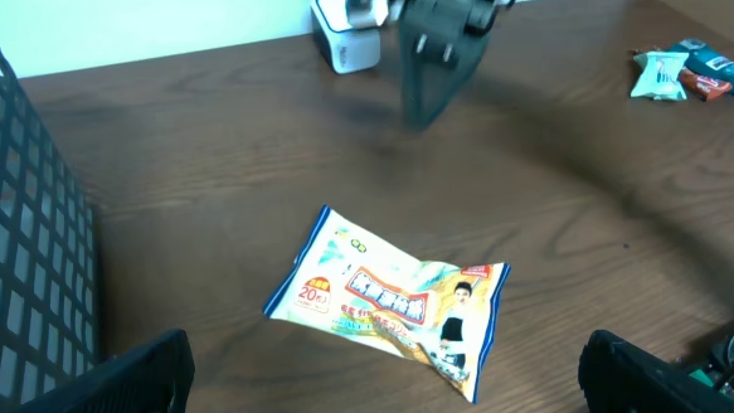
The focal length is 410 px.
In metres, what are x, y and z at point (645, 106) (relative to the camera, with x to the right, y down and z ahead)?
(0.470, -0.169, 0.665)

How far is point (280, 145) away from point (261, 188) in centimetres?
8.0

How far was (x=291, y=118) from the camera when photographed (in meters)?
0.611

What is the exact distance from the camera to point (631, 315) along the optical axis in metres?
0.428

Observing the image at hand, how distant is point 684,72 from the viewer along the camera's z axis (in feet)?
2.298

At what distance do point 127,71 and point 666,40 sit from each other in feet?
3.341

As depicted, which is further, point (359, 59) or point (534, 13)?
point (534, 13)

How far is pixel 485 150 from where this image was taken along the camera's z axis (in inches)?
22.97

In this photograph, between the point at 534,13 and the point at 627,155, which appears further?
the point at 534,13

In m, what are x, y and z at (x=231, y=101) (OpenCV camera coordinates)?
(-0.207, -0.160, 0.631)

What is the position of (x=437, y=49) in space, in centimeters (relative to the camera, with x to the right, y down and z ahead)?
(5.1, -11.2, 29.1)

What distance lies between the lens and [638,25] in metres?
0.847

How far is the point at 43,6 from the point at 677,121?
0.983 meters

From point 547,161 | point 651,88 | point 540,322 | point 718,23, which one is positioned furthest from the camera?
point 718,23

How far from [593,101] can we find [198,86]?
64.6 centimetres

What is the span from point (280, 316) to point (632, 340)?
36.6cm

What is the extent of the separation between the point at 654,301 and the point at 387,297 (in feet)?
0.989

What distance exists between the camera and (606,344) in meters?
0.083

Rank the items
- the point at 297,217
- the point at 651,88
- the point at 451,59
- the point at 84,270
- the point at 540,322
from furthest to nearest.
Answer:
1. the point at 651,88
2. the point at 297,217
3. the point at 540,322
4. the point at 84,270
5. the point at 451,59

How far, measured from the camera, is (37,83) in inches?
25.41

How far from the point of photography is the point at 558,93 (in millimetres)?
677

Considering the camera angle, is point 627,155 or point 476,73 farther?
point 476,73

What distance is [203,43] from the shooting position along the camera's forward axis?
0.715 metres
